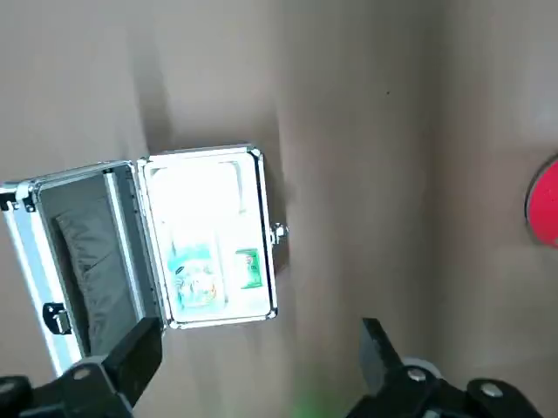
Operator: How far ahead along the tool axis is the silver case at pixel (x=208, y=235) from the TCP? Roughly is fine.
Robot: 33 cm
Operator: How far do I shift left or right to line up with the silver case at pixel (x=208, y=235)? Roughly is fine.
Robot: 10 cm to the left
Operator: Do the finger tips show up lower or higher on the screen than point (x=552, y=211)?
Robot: lower
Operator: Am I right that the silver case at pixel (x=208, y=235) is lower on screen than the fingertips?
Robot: no
